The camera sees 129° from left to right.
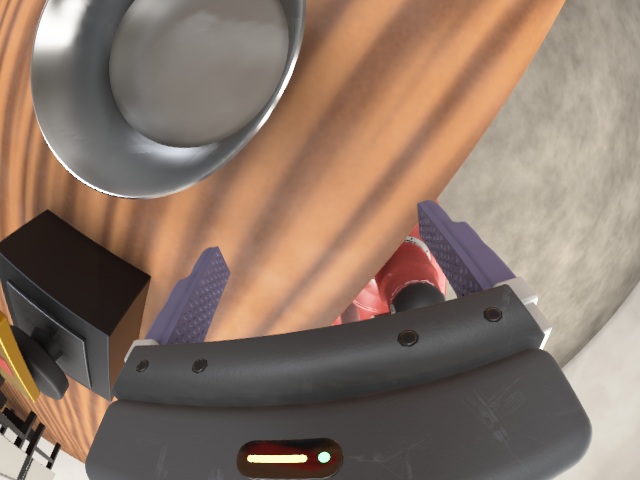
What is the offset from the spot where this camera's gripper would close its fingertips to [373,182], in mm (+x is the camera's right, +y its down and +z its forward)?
(43, -45, 63)

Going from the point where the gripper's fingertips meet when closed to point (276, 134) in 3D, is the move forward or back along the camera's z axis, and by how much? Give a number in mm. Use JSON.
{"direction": "forward", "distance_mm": 44}

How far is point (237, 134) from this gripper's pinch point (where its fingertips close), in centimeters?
8.9

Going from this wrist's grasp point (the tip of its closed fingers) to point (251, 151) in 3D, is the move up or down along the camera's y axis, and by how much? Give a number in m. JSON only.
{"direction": "up", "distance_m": 0.067}

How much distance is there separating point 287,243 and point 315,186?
5.6 centimetres

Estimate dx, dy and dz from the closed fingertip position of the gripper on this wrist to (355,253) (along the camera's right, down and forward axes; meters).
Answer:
(0.032, 0.012, 0.093)

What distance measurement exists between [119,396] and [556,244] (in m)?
1.761

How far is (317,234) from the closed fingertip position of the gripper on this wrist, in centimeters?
8.4

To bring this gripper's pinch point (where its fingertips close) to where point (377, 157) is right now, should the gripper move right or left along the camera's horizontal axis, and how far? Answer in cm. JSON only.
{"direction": "right", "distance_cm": 4.5}

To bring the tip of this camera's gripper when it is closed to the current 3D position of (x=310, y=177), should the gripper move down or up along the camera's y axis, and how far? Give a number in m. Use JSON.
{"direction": "up", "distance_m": 0.048}

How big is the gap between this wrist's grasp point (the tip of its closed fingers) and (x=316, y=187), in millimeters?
76

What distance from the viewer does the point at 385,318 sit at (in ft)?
0.208

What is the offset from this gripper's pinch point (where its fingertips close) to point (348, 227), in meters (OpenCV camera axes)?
(0.025, -0.010, 0.081)

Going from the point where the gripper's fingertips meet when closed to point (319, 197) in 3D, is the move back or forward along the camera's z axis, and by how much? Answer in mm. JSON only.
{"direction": "forward", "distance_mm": 68}

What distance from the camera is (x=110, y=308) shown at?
0.197m

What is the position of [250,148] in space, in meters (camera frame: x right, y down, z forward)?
(-0.052, -0.069, 0.201)

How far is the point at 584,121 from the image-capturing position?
85.8 cm

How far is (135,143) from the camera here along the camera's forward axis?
0.175 m

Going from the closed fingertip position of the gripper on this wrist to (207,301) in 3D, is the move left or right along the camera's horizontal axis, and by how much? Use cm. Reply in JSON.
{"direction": "left", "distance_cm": 5.4}

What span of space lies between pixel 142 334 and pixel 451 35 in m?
0.450
